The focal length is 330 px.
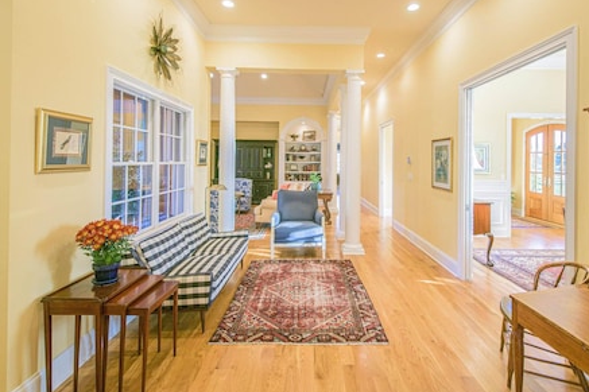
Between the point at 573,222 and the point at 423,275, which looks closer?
the point at 573,222

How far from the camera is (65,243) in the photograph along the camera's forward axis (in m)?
2.29

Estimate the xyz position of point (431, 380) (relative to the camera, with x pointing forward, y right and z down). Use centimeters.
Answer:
(215, 91, 119)

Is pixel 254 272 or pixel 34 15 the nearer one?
pixel 34 15

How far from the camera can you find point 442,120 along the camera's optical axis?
4.24 m

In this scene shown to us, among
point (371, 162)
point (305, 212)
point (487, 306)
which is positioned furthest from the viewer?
point (371, 162)

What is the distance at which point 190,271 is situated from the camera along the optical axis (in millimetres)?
2976

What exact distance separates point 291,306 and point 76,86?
2505 millimetres

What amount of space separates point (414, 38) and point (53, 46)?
4619 mm

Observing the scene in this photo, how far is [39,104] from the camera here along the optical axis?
6.55 ft

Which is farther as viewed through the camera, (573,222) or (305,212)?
(305,212)

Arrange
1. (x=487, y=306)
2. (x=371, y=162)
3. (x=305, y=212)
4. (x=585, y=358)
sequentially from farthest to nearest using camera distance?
1. (x=371, y=162)
2. (x=305, y=212)
3. (x=487, y=306)
4. (x=585, y=358)

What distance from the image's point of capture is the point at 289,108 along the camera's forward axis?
31.6 feet

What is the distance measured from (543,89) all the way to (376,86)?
352 centimetres

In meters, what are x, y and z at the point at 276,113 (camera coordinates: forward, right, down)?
(9.67, -0.47, -2.50)

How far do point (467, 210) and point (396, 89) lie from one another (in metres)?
3.53

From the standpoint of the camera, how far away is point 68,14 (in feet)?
7.05

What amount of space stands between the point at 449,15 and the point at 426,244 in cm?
323

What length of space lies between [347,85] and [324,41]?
748mm

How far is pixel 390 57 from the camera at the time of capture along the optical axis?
19.0 feet

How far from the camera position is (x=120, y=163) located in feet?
9.73

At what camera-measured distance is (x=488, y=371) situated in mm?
2213

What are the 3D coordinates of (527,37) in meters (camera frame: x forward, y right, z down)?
(2.50, 1.99, -1.36)
